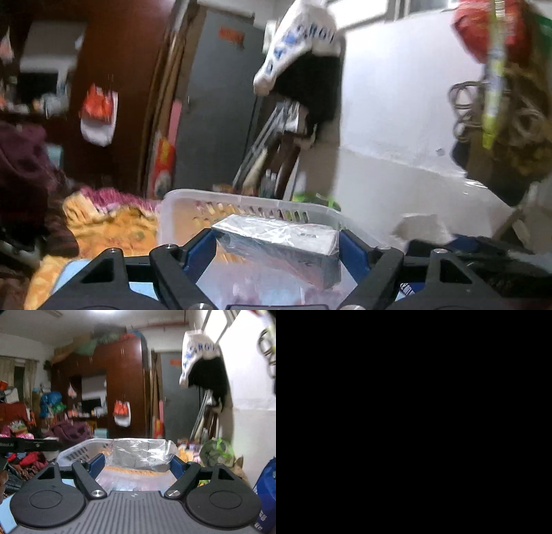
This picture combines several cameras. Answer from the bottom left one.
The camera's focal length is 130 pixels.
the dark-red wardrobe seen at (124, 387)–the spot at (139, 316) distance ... 1.90 m
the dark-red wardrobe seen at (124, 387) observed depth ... 2.42 m
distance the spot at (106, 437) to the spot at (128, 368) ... 1.43 m
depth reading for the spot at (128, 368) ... 2.33 m
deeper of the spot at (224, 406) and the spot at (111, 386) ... The spot at (111, 386)
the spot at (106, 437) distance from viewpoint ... 2.53 m
